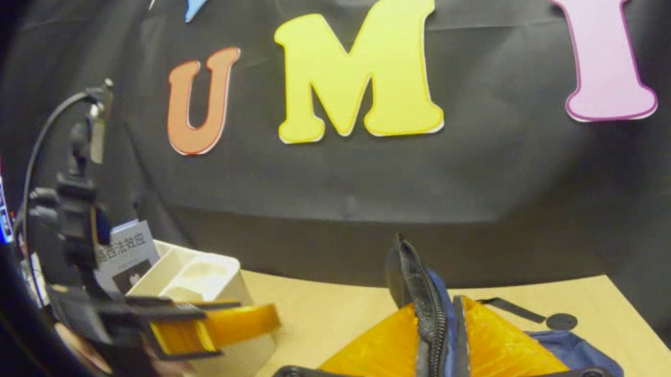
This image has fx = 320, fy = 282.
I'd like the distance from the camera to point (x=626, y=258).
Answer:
0.404 meters
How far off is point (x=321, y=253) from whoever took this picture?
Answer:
0.676 meters
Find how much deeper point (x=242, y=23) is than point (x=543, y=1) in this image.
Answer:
0.327 meters
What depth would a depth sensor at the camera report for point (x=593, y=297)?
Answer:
0.411 meters
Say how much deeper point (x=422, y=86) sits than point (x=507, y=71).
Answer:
0.079 meters
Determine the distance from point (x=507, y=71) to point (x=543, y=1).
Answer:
0.178 meters
